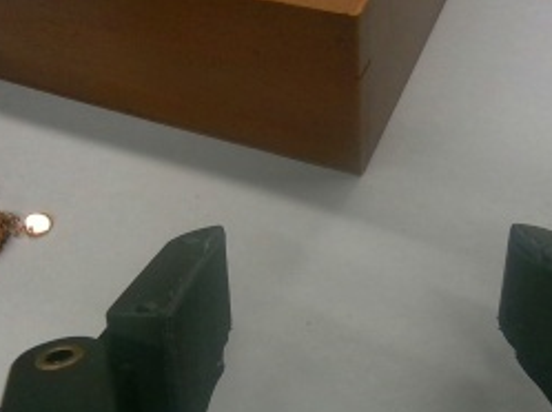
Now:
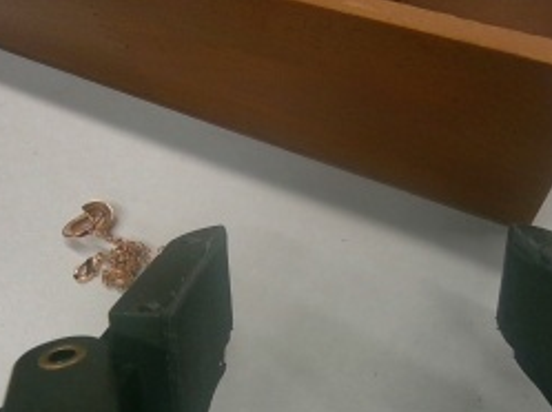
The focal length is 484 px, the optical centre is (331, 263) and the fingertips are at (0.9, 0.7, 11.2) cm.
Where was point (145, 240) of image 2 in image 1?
[15, 211]
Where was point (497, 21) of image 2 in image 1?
out of view
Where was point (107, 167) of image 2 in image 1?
out of view
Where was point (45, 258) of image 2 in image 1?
out of view
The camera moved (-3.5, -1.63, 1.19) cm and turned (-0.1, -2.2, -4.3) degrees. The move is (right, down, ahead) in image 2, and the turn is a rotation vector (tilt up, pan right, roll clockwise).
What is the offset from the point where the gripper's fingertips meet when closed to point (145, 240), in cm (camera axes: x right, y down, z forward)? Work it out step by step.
In image 1: (15, 211)
Lens distortion: small
With the camera's turn undone = (15, 211) rotated by (0.1, 2.2, 4.3) degrees = (45, 189)
Disparity in x = 45 − 145 = -100 px
Pixels from centre = 45 − 331 = -286 px
Depth = (focal length × move right − pixels from centre × move ahead) ÷ disparity = (484 × (-3.5) − (-286) × 1.19) ÷ (-100) = (-1694 − (-340.34)) ÷ (-100) = -1353.66 ÷ (-100) = 13.5 cm
Right of the camera = (x − centre x) × depth ÷ focal length = (145 − 331) × 13.5 ÷ 484 = -5.2 cm
Down from the camera = (y − centre y) × depth ÷ focal length = (240 − 263) × 13.5 ÷ 484 = -0.6 cm
From the fingertips = (right, down, depth) − fingertips = (-5.2, -0.6, 13.5) − (0.9, 0.7, 11.2) = (-6.1, -1.3, 2.3) cm
Between the fingers? no
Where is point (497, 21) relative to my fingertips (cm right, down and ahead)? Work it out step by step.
In image 1: out of view, so can't triangulate
Depth ≈ 14.4 cm
Right of the camera = (x − centre x) × depth ÷ focal length = (497 − 331) × 14.4 ÷ 484 = 4.9 cm
Down from the camera = (y − centre y) × depth ÷ focal length = (21 − 263) × 14.4 ÷ 484 = -7.2 cm
From the fingertips = (right, down, depth) − fingertips = (4.9, -7.2, 14.4) − (0.9, 0.7, 11.2) = (4.0, -7.9, 3.2) cm
Between the fingers? no
